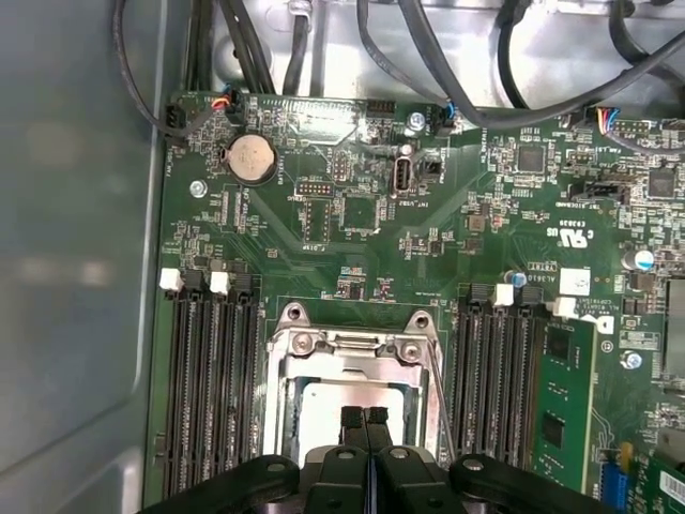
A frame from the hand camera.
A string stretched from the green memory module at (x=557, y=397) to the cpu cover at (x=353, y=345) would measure 8.3cm.
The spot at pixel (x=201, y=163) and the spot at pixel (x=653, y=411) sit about 22.7cm from each other.
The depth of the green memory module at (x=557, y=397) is 16.6cm.
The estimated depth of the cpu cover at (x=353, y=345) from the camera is 18.1cm.
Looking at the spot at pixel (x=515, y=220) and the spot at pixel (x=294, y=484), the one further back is the spot at pixel (x=515, y=220).
